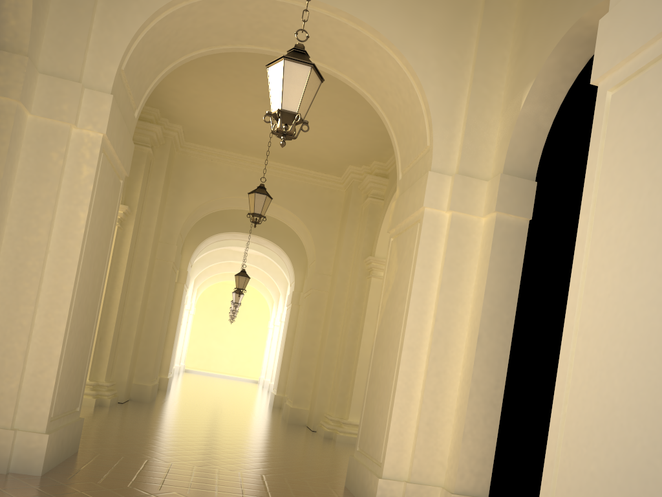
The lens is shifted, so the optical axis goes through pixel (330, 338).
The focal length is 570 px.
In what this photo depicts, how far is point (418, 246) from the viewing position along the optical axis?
259 inches

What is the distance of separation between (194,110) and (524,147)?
329 inches

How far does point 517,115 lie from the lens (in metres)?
6.23

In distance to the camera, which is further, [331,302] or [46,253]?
[331,302]

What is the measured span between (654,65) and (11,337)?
226 inches

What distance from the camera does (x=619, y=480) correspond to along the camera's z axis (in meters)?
2.78

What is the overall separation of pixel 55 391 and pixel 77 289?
1096 mm

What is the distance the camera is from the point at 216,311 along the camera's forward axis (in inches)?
1600

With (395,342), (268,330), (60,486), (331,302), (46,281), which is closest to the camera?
(60,486)

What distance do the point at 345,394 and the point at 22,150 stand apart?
888cm

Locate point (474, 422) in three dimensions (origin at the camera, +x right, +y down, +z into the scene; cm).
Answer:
(158, 91, 621)

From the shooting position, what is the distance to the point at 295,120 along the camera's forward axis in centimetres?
464

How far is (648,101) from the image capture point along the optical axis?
10.0 feet

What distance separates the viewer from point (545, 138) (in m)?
6.34

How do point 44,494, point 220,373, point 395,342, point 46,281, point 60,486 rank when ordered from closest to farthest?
point 44,494 → point 60,486 → point 46,281 → point 395,342 → point 220,373

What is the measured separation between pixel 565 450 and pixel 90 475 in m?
4.88

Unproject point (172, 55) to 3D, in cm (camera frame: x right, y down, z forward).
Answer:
(-200, -355, 712)

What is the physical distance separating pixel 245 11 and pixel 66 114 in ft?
8.26

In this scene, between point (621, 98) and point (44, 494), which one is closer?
point (621, 98)

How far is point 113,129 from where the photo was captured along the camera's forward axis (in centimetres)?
618

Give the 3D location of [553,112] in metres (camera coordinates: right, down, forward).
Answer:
(2.43, -2.48, 6.21)

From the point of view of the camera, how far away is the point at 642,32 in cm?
314

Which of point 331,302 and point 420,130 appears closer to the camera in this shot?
point 420,130
